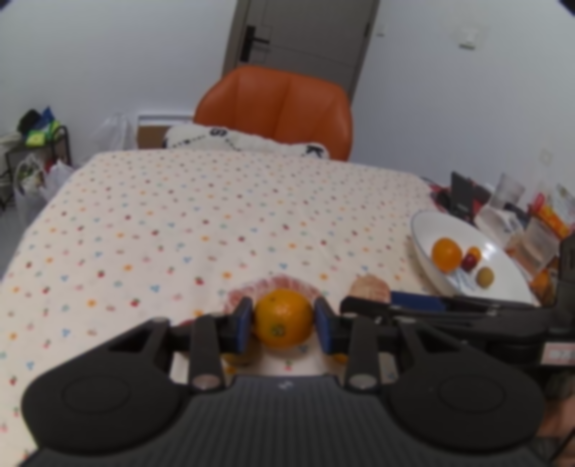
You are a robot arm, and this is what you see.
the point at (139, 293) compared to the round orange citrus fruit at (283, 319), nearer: The round orange citrus fruit at (283, 319).
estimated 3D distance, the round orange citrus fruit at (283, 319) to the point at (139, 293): 12.5 cm.
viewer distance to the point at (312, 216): 33.6 cm.
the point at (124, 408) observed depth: 4.3 cm.
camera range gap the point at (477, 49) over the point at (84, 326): 54.3 cm.
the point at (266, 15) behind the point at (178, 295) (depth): 95.4 cm.
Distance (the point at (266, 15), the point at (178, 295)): 165.5 cm.
